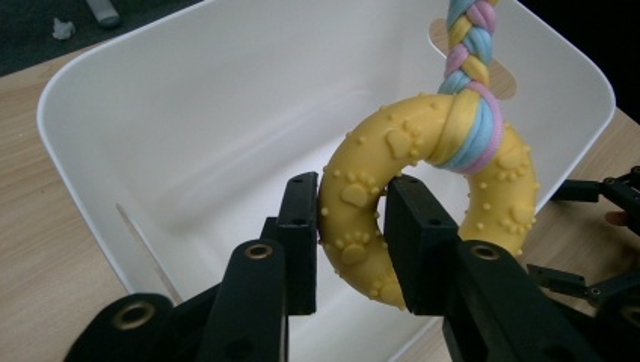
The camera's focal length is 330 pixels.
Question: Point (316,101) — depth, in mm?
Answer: Close to 308 mm.

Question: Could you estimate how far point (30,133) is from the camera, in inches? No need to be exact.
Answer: 11 in, roughly.

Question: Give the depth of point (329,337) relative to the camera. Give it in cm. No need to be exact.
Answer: I'd say 25 cm.

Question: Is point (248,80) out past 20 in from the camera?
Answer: no

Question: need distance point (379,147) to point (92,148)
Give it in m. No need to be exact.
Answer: I'd say 0.15 m.

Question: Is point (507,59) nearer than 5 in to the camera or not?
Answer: no

